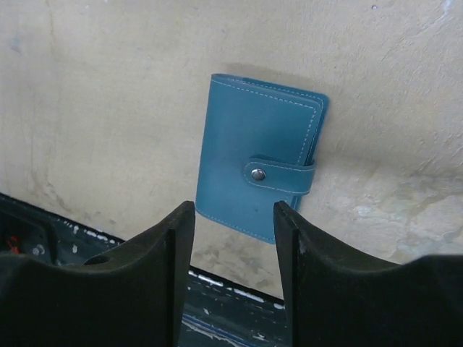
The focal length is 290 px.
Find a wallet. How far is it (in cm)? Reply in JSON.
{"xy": [257, 160], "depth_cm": 18.2}
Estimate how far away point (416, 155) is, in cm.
17.0
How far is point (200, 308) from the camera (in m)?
0.289
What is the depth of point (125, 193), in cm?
27.4
